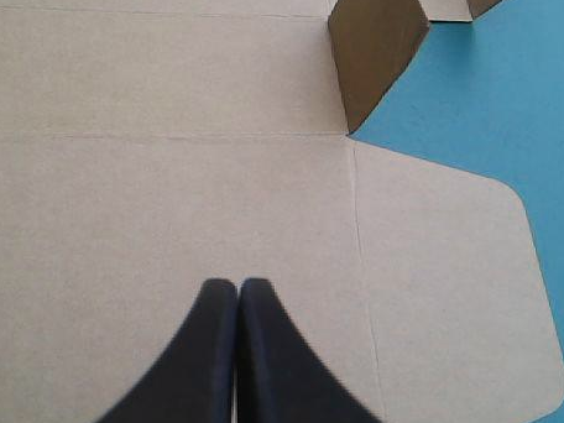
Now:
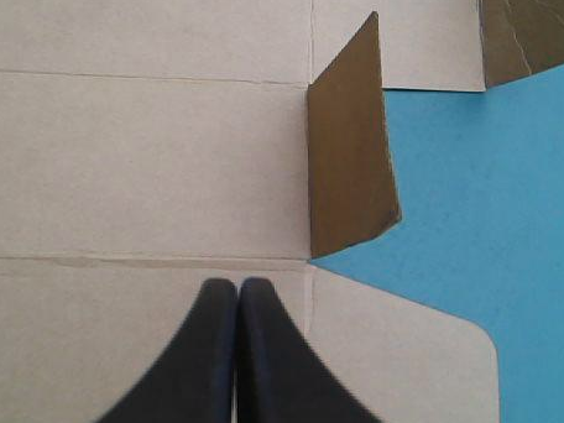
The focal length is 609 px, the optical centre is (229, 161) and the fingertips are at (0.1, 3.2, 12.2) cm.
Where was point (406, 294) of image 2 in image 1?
[436, 160]
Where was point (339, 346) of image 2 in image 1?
[384, 202]
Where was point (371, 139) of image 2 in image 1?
out of view
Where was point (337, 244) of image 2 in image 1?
[370, 100]
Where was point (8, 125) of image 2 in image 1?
[79, 46]
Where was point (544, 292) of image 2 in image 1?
[553, 162]
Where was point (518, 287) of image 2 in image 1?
[531, 158]
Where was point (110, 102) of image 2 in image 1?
[164, 30]
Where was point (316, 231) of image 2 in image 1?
[351, 108]
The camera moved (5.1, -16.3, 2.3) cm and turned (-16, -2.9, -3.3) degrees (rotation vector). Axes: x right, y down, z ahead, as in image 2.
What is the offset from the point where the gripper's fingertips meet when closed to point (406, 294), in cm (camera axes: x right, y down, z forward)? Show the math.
In image 1: (436, 160)
Lens distortion: small
Without the rotation = (436, 160) rotated by (16, 2.9, 3.3) degrees = (485, -3)
Disparity in y = -3 − 294 = -297 px
Pixels from centre = -3 − 161 = -164 px
Depth = (focal length × move down − pixels from centre × move ahead) ÷ disparity = (609 × (-16.3) − (-164) × 2.3) ÷ (-297) = (-9926.7 − (-377.2)) ÷ (-297) = -9549.5 ÷ (-297) = 32.2 cm
Right of the camera = (x − centre x) × depth ÷ focal length = (406 − 229) × 32.2 ÷ 609 = 9.4 cm
Down from the camera = (y − centre y) × depth ÷ focal length = (294 − 161) × 32.2 ÷ 609 = 7.0 cm
Offset = (right, down, depth) − fingertips = (9.4, 7.0, 32.2) − (0.1, 3.2, 12.2) = (9.3, 3.8, 20.0) cm
Between the fingers? no
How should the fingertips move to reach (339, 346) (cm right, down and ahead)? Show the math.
In image 1: (384, 202)
Lens distortion: small
Without the rotation = (384, 202) rotated by (16, 2.9, 3.3) degrees = (423, 40)
Disparity in y = 40 − 346 = -306 px
Pixels from centre = 40 − 161 = -121 px
Depth = (focal length × move down − pixels from centre × move ahead) ÷ disparity = (609 × (-16.3) − (-121) × 2.3) ÷ (-306) = (-9926.7 − (-278.3)) ÷ (-306) = -9648.4 ÷ (-306) = 31.5 cm
Right of the camera = (x − centre x) × depth ÷ focal length = (339 − 229) × 31.5 ÷ 609 = 5.7 cm
Down from the camera = (y − centre y) × depth ÷ focal length = (346 − 161) × 31.5 ÷ 609 = 9.6 cm
Offset = (right, down, depth) − fingertips = (5.7, 9.6, 31.5) − (0.1, 3.2, 12.2) = (5.6, 6.4, 19.3) cm
Between the fingers? no
